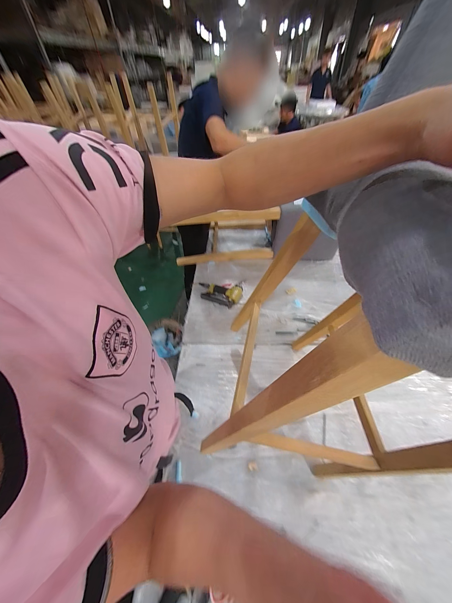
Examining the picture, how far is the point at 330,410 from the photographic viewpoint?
743 millimetres

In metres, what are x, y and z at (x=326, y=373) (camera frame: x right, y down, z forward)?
(0.095, 0.067, 0.200)

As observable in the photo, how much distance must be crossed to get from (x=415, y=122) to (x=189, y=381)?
862 mm

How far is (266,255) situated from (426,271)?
4.069 ft

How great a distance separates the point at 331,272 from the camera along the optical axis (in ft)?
4.08

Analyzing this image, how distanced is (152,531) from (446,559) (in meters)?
0.76

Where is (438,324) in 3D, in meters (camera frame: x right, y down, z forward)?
(0.120, 0.013, 0.120)

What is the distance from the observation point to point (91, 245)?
0.20m

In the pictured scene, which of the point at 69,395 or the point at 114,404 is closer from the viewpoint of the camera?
the point at 69,395

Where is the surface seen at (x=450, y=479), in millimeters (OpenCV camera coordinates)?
(649, 513, 616)

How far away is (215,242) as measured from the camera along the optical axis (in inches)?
59.70

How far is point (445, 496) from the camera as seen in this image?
59.6cm

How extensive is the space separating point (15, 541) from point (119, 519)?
12.7cm

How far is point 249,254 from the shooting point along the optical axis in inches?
53.28

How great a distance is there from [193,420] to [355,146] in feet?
2.66

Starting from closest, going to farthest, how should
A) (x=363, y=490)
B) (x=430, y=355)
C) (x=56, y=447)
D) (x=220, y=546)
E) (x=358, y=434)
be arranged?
(x=430, y=355) < (x=56, y=447) < (x=220, y=546) < (x=363, y=490) < (x=358, y=434)

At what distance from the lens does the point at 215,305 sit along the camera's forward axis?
42.81 inches

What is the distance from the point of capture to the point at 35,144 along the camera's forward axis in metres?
0.15

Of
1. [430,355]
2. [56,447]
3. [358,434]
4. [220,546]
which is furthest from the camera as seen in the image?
[358,434]

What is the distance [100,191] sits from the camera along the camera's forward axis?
18.8 centimetres

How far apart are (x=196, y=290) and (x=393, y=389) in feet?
3.13

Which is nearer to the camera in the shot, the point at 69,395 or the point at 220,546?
the point at 69,395

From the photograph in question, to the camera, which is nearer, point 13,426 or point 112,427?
point 13,426
